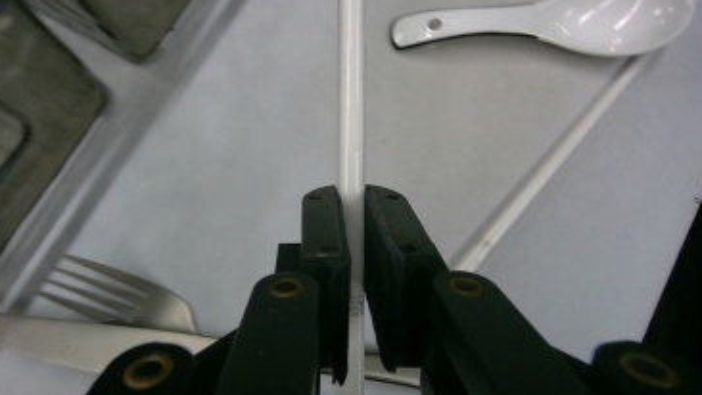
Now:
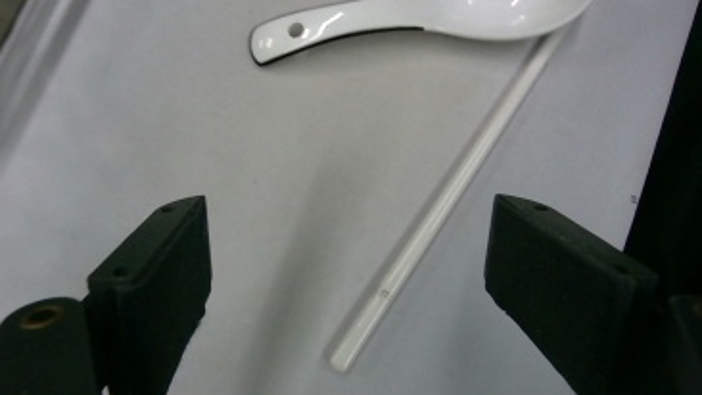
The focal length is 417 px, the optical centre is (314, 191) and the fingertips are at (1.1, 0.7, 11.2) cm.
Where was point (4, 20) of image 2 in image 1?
out of view
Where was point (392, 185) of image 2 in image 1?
[496, 159]
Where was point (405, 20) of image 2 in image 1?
[524, 28]
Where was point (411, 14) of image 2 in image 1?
[529, 24]
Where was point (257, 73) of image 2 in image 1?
[394, 55]
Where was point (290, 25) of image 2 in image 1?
[431, 19]
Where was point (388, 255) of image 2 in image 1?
[488, 217]
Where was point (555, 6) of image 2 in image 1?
[648, 34]
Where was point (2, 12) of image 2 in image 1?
out of view
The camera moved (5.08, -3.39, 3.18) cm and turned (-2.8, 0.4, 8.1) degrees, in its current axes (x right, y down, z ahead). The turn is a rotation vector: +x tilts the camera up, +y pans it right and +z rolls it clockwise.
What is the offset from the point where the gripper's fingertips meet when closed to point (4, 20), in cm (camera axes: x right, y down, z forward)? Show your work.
Match in image 1: out of view, so can't triangulate
Depth by eye ≈ 16.6 cm
Right of the camera ≈ -12.5 cm
Down from the camera ≈ -6.9 cm
From the fingertips = (right, down, depth) - fingertips = (-12.5, -6.9, 16.6) - (1.1, 0.7, 11.2) = (-13.6, -7.6, 5.4) cm
If I closed now, would that point be between the fingertips? no
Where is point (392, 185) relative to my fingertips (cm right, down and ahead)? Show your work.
Match in image 1: (496, 159)
Lens distortion: small
Corrected for the turn = (496, 159) rotated by (2.8, -0.4, -8.1) degrees = (486, 113)
Parallax in x = 486 - 392 = 94 px
Pixels from centre = 486 - 314 = 172 px
Depth = (focal length × move right - pixels from centre × move ahead) / parallax = (417 × 5.08 - 172 × 3.18) / 94 = (2118.36 - 546.96) / 94 = 1571.4 / 94 = 16.7 cm
Right of the camera = (x - centre x) × depth / focal length = (392 - 314) × 16.7 / 417 = 3.1 cm
Down from the camera = (y - centre y) × depth / focal length = (185 - 191) × 16.7 / 417 = -0.2 cm
From the fingertips = (right, down, depth) - fingertips = (3.1, -0.2, 16.7) - (1.1, 0.7, 11.2) = (2.0, -0.9, 5.5) cm
If I closed now, would that point be between the fingertips? no
